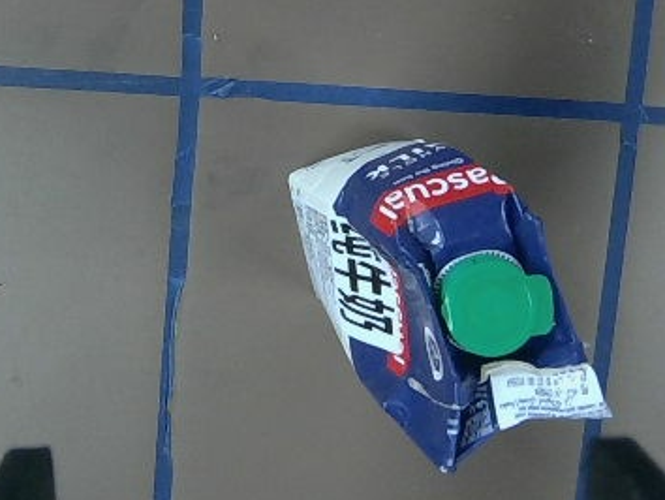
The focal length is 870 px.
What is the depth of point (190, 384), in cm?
46.2
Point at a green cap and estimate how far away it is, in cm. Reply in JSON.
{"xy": [498, 305], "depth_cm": 27.0}
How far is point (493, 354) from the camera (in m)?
0.271
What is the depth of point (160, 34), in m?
0.438
